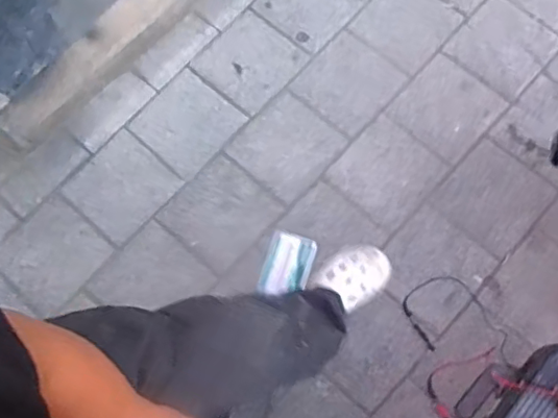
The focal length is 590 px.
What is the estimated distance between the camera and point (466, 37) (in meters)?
1.473

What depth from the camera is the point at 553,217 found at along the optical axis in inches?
52.36

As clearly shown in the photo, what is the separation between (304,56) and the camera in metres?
1.474

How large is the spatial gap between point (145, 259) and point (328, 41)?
27.39 inches

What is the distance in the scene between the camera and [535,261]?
130.4 centimetres

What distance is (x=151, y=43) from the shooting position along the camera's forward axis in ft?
4.834

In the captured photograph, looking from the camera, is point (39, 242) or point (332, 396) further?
point (39, 242)

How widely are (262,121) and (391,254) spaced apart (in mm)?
451

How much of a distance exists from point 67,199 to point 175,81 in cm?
38.3

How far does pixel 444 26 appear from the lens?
148.5cm

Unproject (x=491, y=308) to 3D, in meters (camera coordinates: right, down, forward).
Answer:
(0.475, 0.221, 1.273)

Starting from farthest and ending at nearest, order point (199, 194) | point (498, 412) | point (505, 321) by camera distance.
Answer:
point (199, 194)
point (505, 321)
point (498, 412)

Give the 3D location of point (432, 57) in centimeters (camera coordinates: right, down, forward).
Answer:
(38.3, -37.3, 146.1)

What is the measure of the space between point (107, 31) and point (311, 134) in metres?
0.514

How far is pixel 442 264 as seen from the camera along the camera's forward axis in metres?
1.306

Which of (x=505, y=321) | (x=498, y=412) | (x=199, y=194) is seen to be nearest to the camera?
(x=498, y=412)

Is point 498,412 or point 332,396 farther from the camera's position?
point 332,396

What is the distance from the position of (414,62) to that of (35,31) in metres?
0.871

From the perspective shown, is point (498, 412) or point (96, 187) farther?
point (96, 187)

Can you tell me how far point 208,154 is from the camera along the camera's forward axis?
4.648 ft

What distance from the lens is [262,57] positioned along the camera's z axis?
4.842 feet

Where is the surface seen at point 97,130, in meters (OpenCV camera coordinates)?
(-0.429, -0.183, 1.438)

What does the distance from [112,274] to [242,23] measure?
27.30 inches
